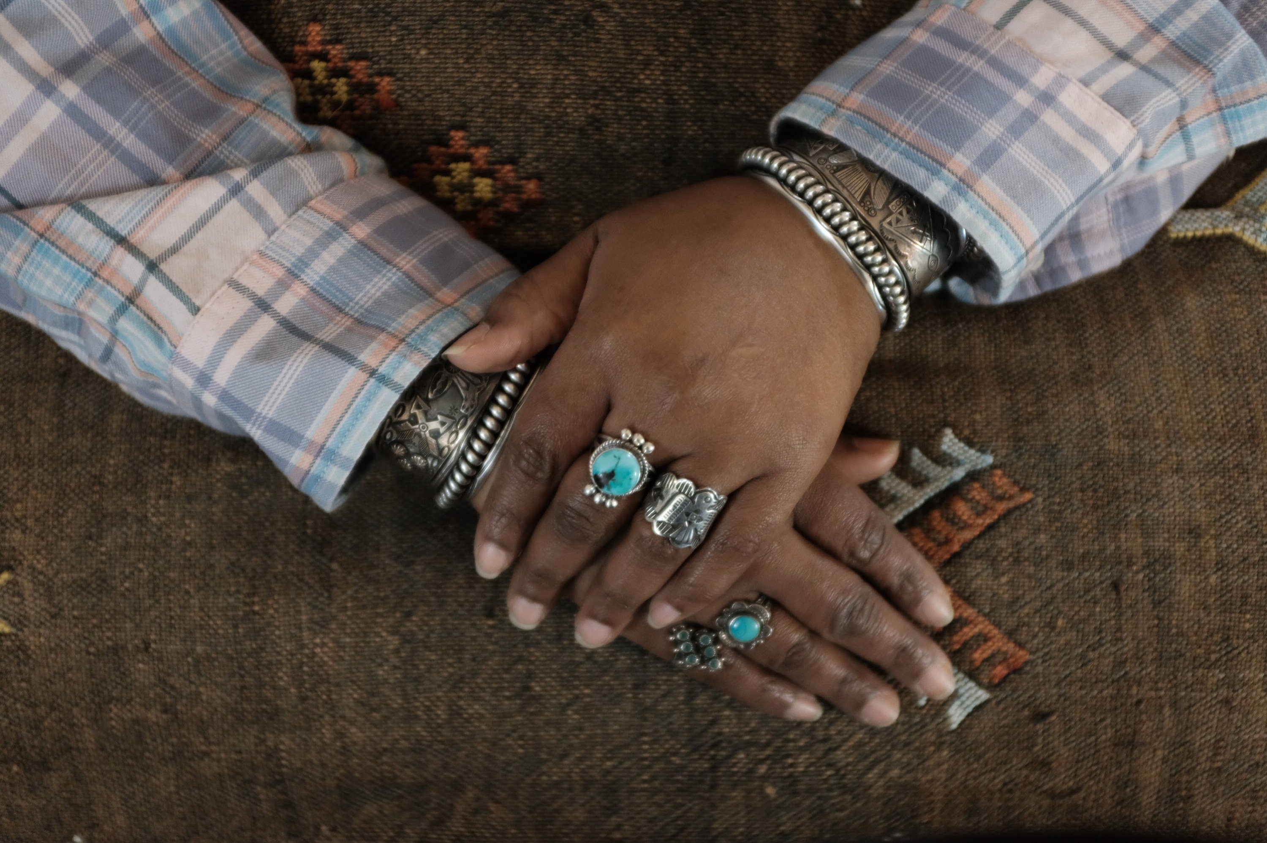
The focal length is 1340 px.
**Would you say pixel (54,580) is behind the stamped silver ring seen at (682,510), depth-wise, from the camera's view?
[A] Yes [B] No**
A

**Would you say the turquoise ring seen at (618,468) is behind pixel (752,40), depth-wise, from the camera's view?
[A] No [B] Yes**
A

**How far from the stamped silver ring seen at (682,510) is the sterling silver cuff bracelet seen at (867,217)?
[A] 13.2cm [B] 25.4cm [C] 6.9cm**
A

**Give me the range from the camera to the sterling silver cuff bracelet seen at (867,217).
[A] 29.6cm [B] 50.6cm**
B

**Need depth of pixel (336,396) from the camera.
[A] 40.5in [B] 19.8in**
B

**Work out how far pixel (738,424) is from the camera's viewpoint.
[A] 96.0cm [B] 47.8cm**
B

